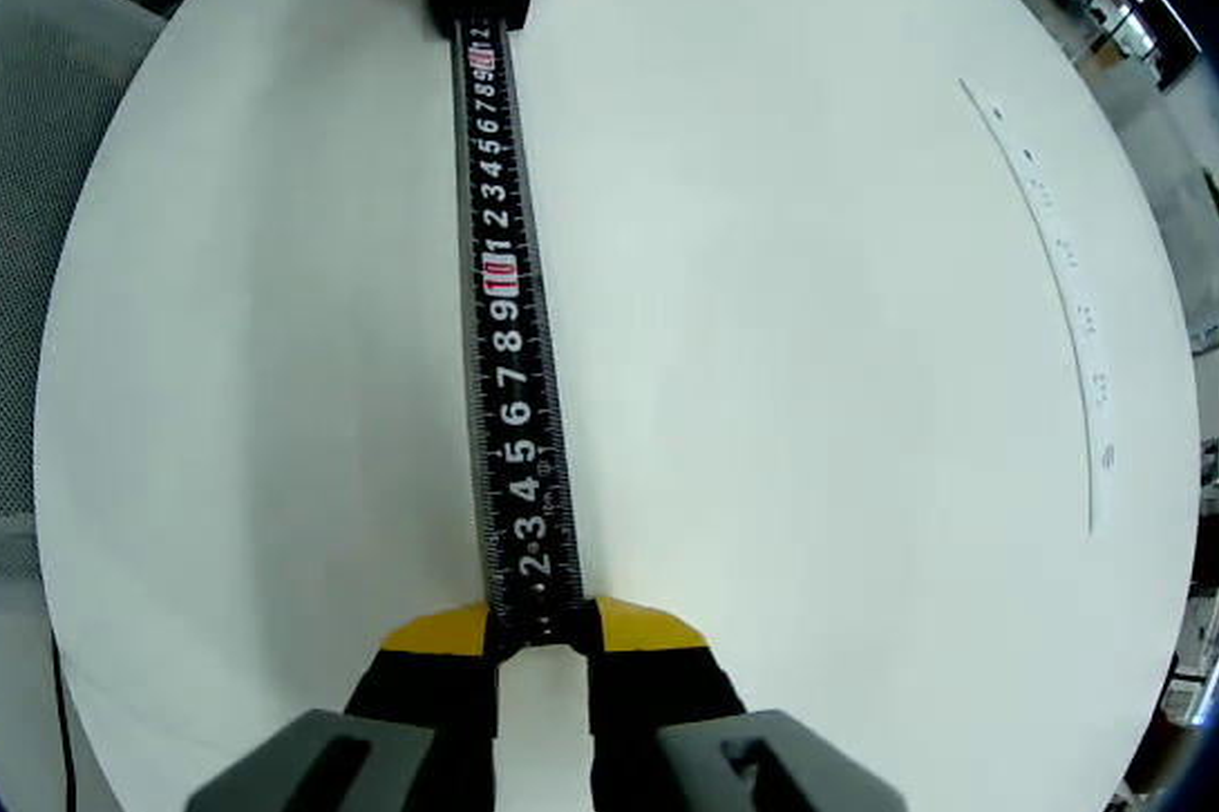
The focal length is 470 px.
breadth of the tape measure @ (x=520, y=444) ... 2.2 centimetres
